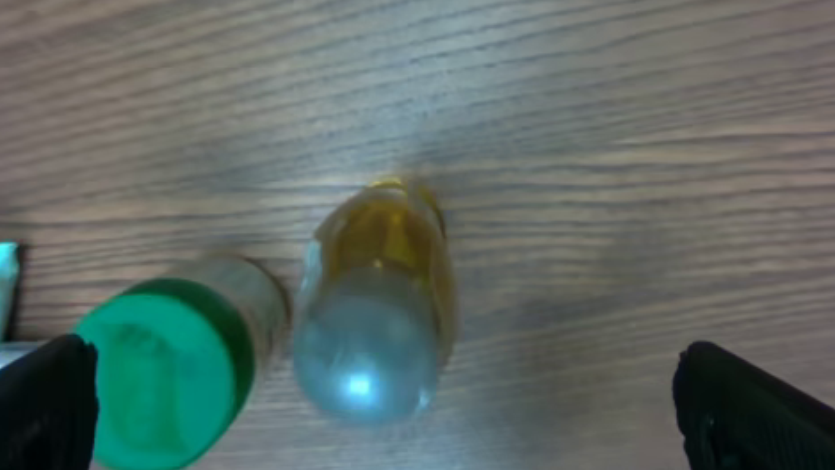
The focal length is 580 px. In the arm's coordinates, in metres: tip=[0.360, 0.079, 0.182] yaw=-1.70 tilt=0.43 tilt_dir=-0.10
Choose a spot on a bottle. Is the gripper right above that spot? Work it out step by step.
Bottle: at (374, 337)
Spot straight below the gripper: (403, 321)
Error right in the picture ≈ -0.007 m
Error up in the picture ≈ -0.003 m
Picture right, in the arm's axes = (cos(yaw), sin(yaw)) = (cos(-1.70), sin(-1.70)) = (-0.129, -0.992)
Picture up, in the arm's axes = (-sin(yaw), cos(yaw)) = (0.992, -0.129)
Move = error right × picture right + error up × picture up = -0.007 × (-0.129, -0.992) + (-0.003) × (0.992, -0.129) = (-0.002, 0.007) m
Target = tip + move = (0.360, 0.079) + (-0.002, 0.007) = (0.358, 0.086) m
Distance to move = √((-0.002)² + 0.007²) = 0.007 m
Lined up (within 0.02 m)? 0.007 < 0.02, so yes
